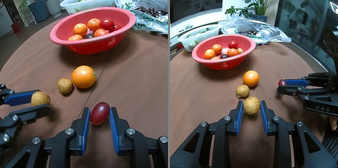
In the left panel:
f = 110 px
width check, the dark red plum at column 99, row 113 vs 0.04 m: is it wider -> no
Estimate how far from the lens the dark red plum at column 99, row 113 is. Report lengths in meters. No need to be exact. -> 0.12 m
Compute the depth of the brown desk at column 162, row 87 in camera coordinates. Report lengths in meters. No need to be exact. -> 0.16 m
